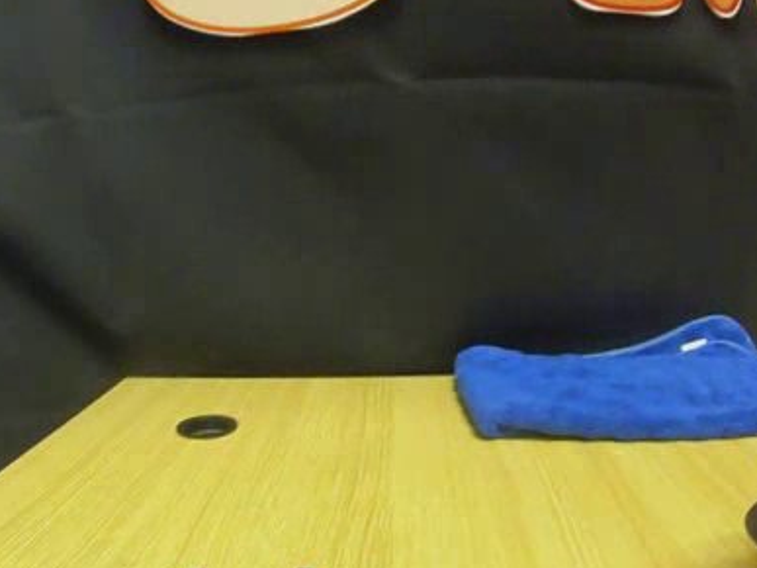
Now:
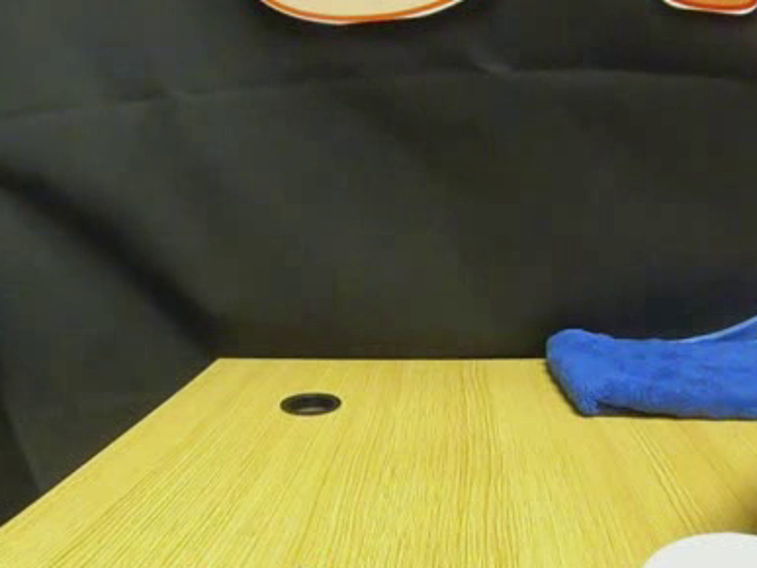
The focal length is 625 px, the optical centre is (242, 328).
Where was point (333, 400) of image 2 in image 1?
[230, 423]
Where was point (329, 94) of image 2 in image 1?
[226, 109]
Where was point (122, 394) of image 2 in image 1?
[28, 414]
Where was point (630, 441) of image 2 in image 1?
[530, 466]
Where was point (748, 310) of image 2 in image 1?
[669, 322]
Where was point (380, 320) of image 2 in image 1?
[282, 337]
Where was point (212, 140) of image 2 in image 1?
[109, 157]
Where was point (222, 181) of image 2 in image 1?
[119, 199]
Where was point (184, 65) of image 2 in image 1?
[83, 81]
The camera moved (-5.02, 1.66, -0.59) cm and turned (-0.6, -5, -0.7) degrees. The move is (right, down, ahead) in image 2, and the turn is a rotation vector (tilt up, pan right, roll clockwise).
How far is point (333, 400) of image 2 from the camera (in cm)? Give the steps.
Same point in image 1: (230, 423)
Lens distortion: too large to triangulate
Estimated depth ≈ 60.2 cm
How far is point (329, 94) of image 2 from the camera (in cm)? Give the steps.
Same point in image 1: (226, 109)
Lens distortion: too large to triangulate
Estimated depth ≈ 60.3 cm
